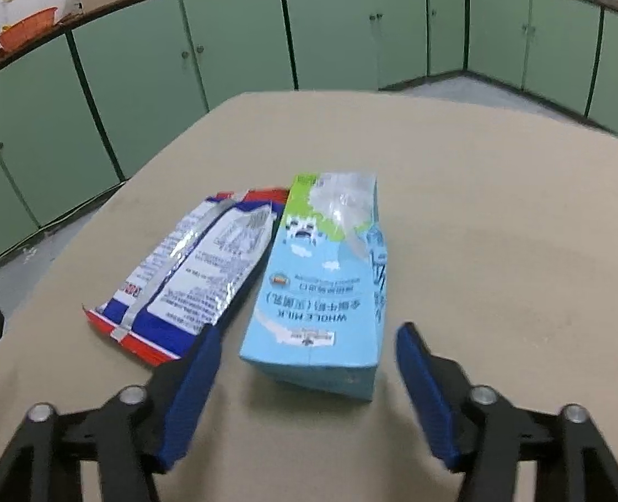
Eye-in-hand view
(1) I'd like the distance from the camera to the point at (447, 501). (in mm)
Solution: Roughly 94 mm from the viewpoint.
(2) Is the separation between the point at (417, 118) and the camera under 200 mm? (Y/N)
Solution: N
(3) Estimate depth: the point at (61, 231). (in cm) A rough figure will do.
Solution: Looks like 117 cm.
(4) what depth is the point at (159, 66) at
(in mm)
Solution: 1067 mm or so.
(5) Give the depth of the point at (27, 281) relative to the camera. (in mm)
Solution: About 977 mm from the camera.
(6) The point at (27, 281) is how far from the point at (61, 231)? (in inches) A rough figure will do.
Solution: ~11 in
